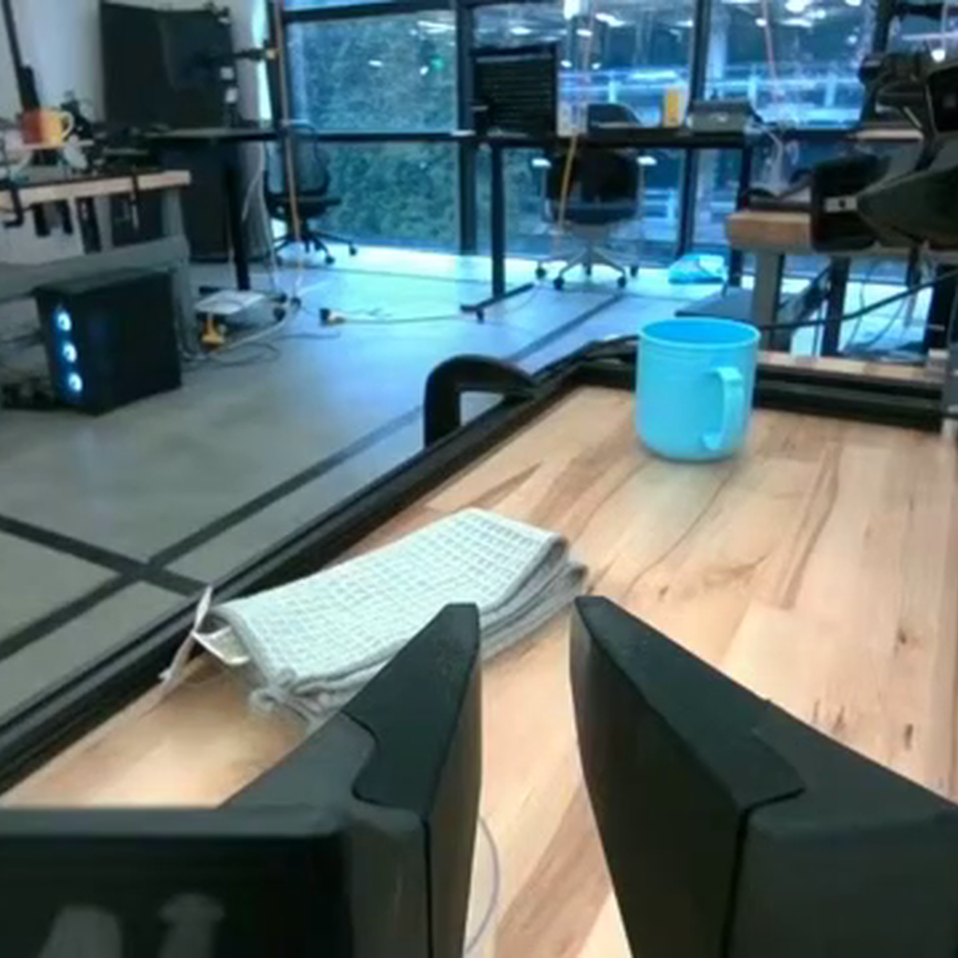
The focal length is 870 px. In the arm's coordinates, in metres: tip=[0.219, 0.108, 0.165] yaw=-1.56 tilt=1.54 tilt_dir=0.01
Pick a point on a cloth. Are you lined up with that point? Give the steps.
Cloth: at (323, 626)
Where the gripper would land, going straight down: below the image
Error right in the image ≈ -0.068 m
Error up in the image ≈ 0.259 m
Image right, in the arm's axes = (cos(yaw), sin(yaw)) = (cos(-1.56), sin(-1.56)) = (0.011, -1.000)
Image up, in the arm's axes = (-sin(yaw), cos(yaw)) = (1.000, 0.011)
Move = error right × image right + error up × image up = -0.068 × (0.011, -1.000) + 0.259 × (1.000, 0.011) = (0.258, 0.071) m
Target = tip + move = (0.219, 0.108) + (0.258, 0.071) = (0.477, 0.179) m
Distance to move = √(0.258² + 0.071²) = 0.268 m
Lined up (within 0.02 m)? 0.268 ≥ 0.02, so no
